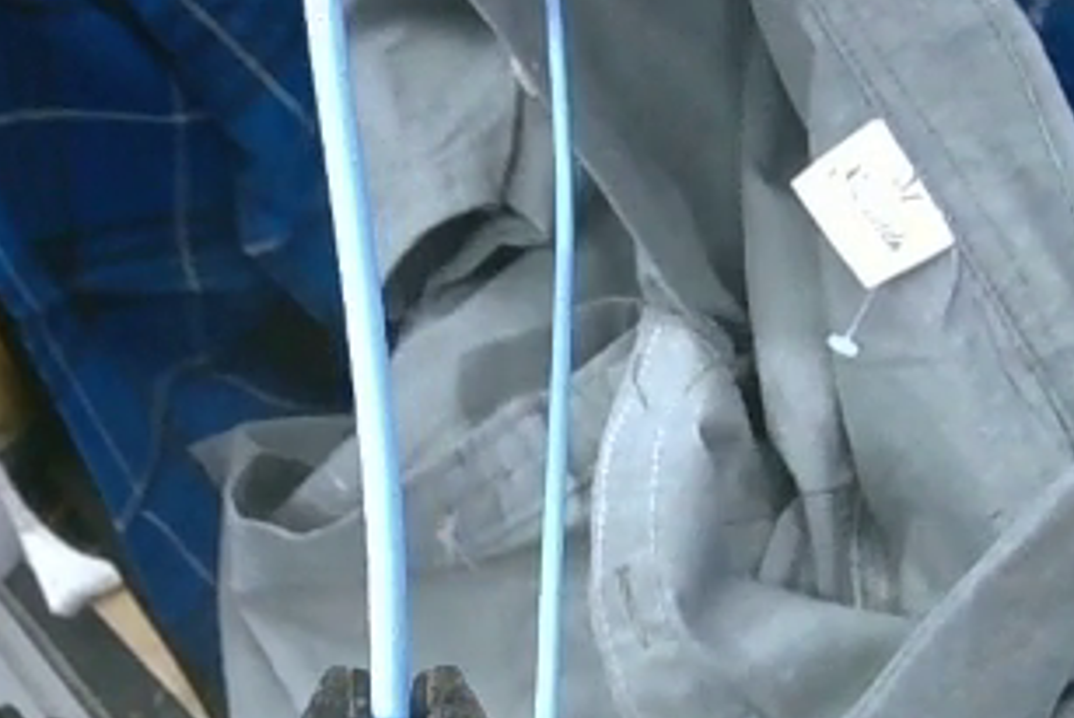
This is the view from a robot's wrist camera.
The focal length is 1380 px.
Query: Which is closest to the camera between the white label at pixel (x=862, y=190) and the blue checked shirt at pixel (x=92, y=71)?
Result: The white label.
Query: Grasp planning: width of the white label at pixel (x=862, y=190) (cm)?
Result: About 2.3 centimeters.
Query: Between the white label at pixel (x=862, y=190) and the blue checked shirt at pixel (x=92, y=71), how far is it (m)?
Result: About 0.272 meters.
